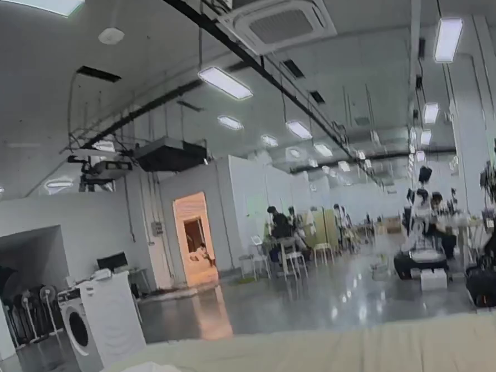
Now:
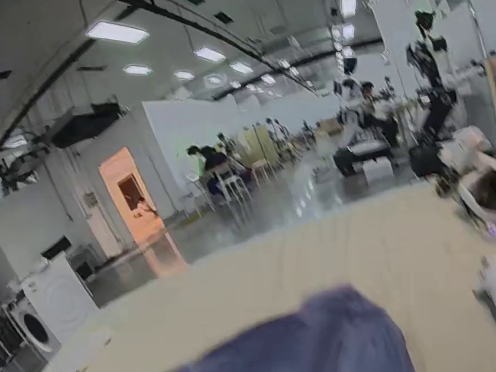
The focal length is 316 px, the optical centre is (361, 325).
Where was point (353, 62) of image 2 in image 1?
[428, 172]
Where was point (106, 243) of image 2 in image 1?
[159, 274]
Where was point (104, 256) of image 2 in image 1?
[154, 285]
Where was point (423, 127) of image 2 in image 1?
[483, 248]
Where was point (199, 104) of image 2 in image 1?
[276, 173]
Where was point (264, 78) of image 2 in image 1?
[340, 164]
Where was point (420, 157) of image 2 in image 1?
[477, 278]
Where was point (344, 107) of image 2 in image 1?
[413, 214]
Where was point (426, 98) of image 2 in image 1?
[491, 223]
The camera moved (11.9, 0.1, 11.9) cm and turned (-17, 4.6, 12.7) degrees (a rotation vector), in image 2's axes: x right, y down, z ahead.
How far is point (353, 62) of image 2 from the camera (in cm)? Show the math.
Same point in image 1: (428, 172)
Lens distortion: too large to triangulate
Depth by eye ≈ 299.6 cm
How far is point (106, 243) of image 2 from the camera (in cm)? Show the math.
Same point in image 1: (159, 274)
Lens distortion: too large to triangulate
Depth by eye ≈ 565.2 cm
